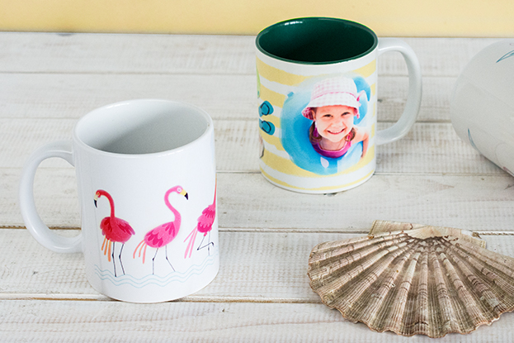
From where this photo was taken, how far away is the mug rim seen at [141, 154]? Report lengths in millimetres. 540 mm or so.
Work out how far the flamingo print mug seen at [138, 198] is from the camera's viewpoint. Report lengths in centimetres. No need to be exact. Estimated at 55 cm.
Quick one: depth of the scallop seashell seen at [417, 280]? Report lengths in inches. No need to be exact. Looks like 23 in.
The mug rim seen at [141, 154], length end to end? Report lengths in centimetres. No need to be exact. Somewhere around 8 cm.
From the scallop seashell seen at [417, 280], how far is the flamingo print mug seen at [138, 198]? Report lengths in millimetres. Close to 173 mm.
